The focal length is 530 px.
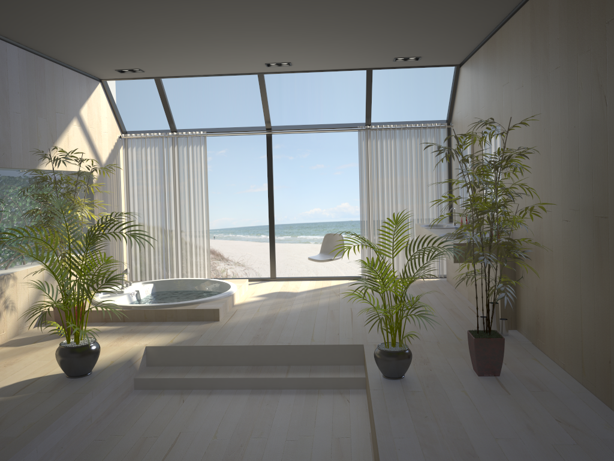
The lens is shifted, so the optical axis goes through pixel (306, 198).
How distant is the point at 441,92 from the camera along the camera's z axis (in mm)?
16800

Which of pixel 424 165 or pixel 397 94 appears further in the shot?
pixel 397 94

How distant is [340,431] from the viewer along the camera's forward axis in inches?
134

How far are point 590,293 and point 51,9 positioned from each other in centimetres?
438

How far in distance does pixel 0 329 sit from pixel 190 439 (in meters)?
2.44

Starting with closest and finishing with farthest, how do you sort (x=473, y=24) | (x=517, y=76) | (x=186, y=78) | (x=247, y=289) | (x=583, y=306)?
(x=583, y=306) → (x=517, y=76) → (x=473, y=24) → (x=247, y=289) → (x=186, y=78)

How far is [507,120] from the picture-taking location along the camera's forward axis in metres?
4.76

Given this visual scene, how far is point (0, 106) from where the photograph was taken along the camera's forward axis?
4.81 m

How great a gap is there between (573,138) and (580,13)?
0.77m

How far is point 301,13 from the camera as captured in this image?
4433 mm

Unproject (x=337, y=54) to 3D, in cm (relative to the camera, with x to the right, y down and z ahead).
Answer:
(33, -159, 585)

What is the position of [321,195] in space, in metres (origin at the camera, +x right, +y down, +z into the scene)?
(0.49, -0.09, 17.63)

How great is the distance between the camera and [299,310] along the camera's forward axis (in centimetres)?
564

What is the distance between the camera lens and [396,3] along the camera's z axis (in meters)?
4.26

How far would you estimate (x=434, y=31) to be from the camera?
507 centimetres

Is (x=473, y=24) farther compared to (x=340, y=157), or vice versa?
(x=340, y=157)

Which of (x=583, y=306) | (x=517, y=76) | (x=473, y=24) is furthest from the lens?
(x=473, y=24)

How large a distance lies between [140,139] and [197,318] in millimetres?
3191

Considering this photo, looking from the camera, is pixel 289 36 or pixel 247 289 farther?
pixel 247 289

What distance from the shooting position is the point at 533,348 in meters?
4.15

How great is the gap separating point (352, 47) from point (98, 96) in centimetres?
336

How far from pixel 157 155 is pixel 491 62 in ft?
14.9

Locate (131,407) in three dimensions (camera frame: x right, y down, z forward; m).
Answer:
(-1.28, 1.52, 3.87)
